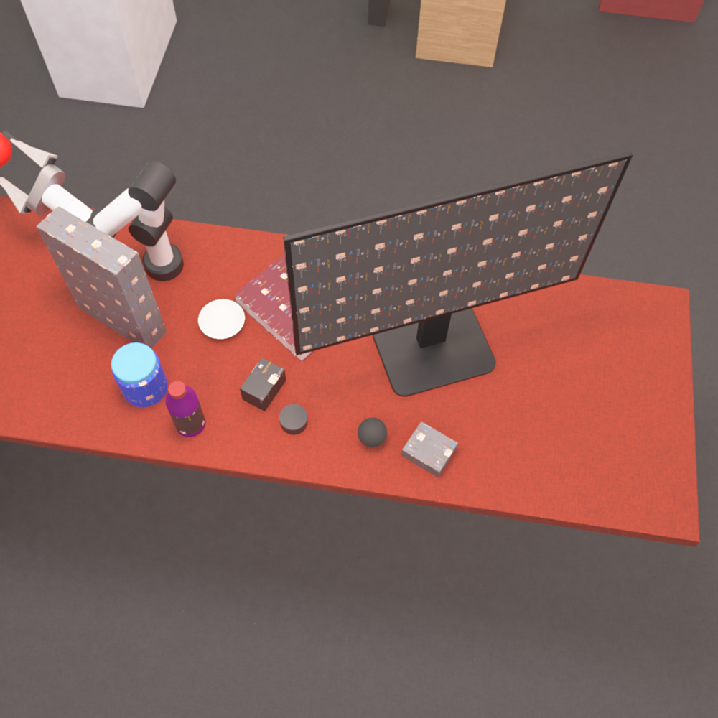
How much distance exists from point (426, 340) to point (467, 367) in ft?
0.324

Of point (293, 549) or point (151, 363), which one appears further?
point (293, 549)

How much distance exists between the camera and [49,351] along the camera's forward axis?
168.0 centimetres

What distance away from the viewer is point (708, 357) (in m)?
2.572

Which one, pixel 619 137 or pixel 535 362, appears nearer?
pixel 535 362

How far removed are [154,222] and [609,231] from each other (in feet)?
5.666

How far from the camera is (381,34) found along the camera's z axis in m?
3.237

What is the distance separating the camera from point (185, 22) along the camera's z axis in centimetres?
325.0

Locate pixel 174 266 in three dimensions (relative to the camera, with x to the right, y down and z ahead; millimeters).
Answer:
(-387, -195, 1742)

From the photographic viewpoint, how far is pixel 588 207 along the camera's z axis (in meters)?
1.404

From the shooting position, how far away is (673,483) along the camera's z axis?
5.141ft

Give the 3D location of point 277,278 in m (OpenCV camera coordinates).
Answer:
(-0.170, -0.169, 1.736)

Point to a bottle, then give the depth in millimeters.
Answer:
(184, 409), 1499 millimeters

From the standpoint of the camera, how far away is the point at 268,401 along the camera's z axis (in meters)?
1.614

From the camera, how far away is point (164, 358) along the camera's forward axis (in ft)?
5.499

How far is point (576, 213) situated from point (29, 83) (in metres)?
2.434

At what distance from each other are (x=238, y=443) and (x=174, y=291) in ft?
1.244

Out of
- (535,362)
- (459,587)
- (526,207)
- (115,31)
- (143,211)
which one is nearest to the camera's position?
(526,207)

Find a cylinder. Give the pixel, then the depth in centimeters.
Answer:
[293,419], 158.9 centimeters
